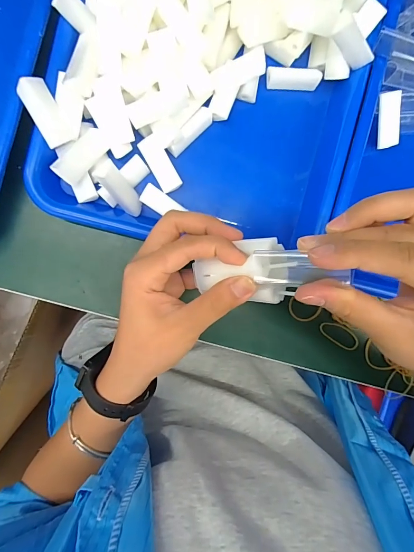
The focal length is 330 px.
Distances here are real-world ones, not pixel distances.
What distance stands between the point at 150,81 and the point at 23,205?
0.147 metres

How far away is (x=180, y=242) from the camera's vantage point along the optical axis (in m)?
0.202

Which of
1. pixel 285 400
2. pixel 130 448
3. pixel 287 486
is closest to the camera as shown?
pixel 287 486

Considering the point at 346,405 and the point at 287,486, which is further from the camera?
the point at 346,405

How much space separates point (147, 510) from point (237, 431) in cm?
12.6

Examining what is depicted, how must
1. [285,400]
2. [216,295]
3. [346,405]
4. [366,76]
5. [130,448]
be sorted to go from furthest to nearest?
[285,400], [346,405], [366,76], [130,448], [216,295]

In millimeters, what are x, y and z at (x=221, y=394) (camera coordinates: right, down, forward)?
(14, 117, 324)

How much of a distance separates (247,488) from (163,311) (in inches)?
5.31

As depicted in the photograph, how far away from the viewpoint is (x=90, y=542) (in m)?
0.179

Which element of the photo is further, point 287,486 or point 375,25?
point 375,25

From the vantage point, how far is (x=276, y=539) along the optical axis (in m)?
0.198

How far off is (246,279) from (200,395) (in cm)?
18.3

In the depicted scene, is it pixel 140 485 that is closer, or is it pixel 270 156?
pixel 140 485

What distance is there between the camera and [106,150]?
0.266 metres

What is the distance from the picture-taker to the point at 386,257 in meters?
0.152

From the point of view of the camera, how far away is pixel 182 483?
0.217m

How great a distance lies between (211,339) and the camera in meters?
0.309

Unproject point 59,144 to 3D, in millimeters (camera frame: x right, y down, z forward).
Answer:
(-112, -100, 250)

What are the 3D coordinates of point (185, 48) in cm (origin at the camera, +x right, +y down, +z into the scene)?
(-1.6, -17.0, 24.5)

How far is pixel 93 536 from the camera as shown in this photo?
0.181 m

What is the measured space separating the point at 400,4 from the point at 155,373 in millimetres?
367

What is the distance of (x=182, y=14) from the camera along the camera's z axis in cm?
23.7

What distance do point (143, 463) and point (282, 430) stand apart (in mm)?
118
